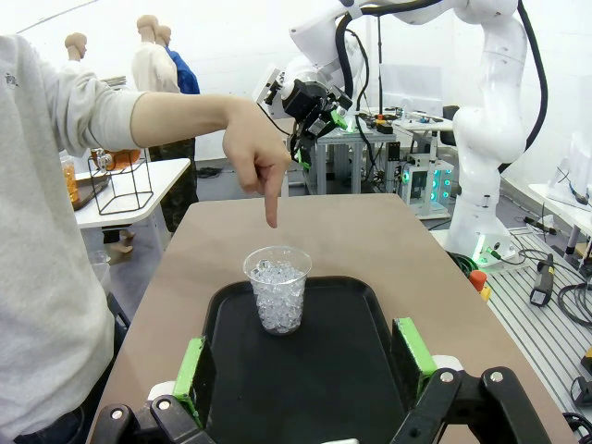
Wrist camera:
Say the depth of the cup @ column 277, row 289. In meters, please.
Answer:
Around 0.4 meters.
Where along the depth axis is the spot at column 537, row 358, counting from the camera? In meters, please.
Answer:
Around 0.5 meters.
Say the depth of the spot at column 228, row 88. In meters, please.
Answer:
Around 3.8 meters.
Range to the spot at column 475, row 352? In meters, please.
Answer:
Around 0.4 meters.
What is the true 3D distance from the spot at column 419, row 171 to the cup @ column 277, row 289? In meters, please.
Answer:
Around 2.5 meters.
